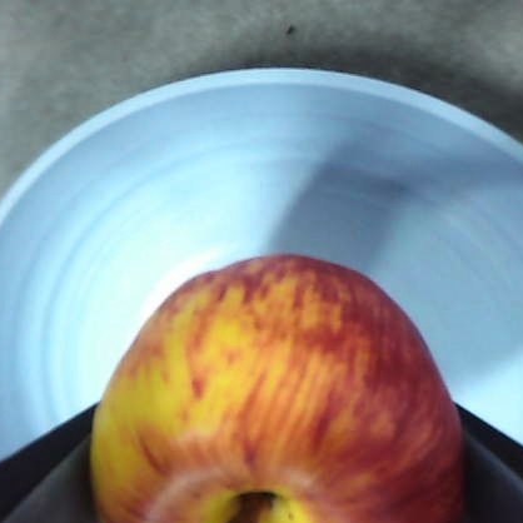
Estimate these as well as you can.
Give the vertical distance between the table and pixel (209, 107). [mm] 20 mm
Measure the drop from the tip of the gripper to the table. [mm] 46 mm
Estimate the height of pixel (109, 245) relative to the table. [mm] 0 mm
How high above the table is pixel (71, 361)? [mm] 0 mm
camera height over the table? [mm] 162 mm
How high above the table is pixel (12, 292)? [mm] 15 mm
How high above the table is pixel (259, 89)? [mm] 24 mm
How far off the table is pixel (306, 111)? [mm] 16 mm
